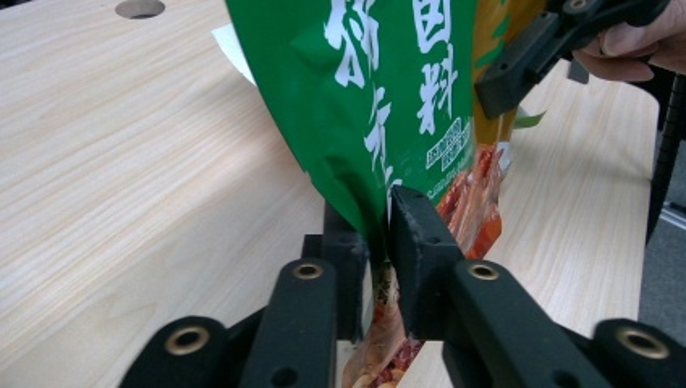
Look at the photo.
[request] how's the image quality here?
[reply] Well lit, slightly soft
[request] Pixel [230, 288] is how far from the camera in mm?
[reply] 201
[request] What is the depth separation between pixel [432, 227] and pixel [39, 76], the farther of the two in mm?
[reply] 214
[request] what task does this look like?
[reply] Two grippers seem to be handling a food package, possibly to tear it open.
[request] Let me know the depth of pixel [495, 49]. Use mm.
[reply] 140
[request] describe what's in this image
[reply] A black gripper holds a green food package with white Chinese characters and a clear section showing reddish contents, above a light wood table, with a hand and another black gripper piece at the upper right.
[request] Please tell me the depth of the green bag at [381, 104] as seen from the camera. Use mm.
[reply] 84
